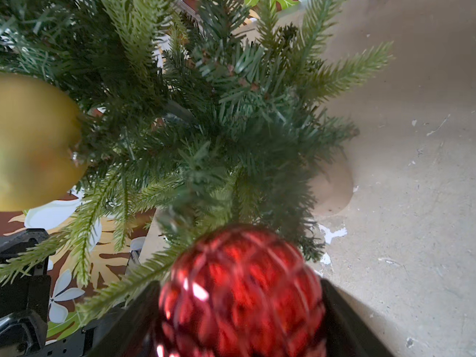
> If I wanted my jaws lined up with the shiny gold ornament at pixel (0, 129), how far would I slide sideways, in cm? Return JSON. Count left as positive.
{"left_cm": 9.3}
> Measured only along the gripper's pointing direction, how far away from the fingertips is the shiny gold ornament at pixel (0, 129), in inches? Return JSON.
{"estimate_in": 1.0}
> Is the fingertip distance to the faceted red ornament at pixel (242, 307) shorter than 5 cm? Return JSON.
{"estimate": true}
